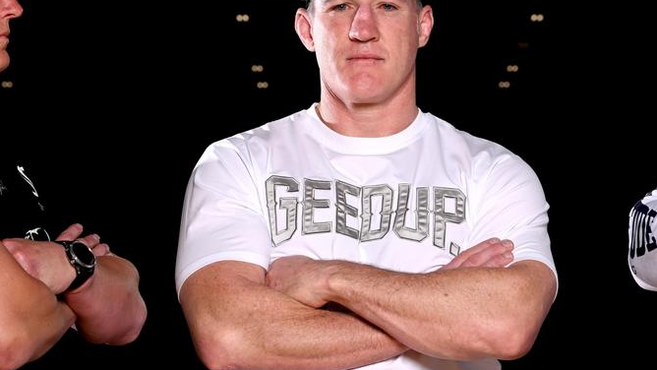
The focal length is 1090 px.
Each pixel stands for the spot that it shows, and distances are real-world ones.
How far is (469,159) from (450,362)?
45 cm

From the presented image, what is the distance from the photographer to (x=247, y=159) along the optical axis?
2309 mm

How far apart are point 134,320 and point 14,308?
1.61 ft

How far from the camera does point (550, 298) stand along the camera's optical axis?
2.17m

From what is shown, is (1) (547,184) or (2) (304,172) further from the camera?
(1) (547,184)

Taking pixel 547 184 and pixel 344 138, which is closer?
pixel 344 138

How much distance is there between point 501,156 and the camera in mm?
2324

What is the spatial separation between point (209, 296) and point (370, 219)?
1.18 ft

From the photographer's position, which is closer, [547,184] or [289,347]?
[289,347]

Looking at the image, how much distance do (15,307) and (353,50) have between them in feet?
2.84

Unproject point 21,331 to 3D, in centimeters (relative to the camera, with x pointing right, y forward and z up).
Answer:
(-56, 202, -27)

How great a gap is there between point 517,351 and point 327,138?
2.12ft

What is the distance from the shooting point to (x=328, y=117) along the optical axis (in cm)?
239

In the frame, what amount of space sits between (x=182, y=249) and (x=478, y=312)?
646 millimetres

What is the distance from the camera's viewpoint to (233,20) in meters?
15.9

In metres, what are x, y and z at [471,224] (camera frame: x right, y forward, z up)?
(0.30, 2.27, -0.08)

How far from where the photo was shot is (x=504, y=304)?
203 cm

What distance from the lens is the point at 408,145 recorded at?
2.35m

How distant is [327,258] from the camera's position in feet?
7.21

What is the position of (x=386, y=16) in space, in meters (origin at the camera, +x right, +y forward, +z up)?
(0.13, 2.36, 0.37)

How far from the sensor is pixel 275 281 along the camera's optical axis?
2.13 meters
